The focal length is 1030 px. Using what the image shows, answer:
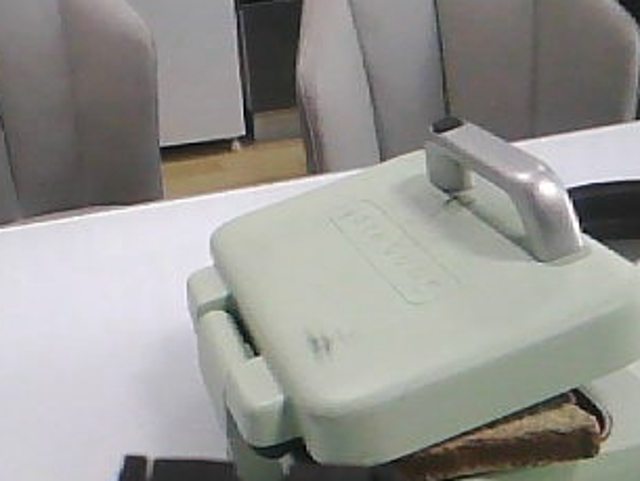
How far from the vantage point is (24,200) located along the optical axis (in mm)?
1796

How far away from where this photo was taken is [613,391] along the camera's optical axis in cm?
50.0

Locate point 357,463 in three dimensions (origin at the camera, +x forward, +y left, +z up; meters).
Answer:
(0.424, -0.016, -0.092)

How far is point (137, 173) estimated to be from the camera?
178.6 centimetres

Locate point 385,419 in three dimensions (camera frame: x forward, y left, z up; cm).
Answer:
(42.4, -2.7, -7.4)

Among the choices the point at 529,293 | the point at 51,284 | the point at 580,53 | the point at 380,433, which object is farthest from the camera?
the point at 580,53

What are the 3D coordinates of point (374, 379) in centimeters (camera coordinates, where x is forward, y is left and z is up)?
(43.3, -2.3, -5.8)

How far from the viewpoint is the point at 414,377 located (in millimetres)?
430

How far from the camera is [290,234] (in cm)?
58.9

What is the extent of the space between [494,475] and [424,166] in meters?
0.231

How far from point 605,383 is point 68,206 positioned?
4.745ft

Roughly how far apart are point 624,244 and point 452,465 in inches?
11.19

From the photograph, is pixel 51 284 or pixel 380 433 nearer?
pixel 380 433

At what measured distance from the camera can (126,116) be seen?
5.721 ft

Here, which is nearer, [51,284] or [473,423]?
[473,423]

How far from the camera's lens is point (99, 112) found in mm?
1752

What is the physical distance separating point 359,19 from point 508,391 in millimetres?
1078

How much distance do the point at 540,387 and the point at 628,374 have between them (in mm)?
95

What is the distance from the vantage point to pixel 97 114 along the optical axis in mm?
1755

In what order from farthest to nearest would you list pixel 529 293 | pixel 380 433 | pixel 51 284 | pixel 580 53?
1. pixel 580 53
2. pixel 51 284
3. pixel 529 293
4. pixel 380 433

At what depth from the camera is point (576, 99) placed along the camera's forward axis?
4.817ft

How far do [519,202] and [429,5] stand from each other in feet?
3.495
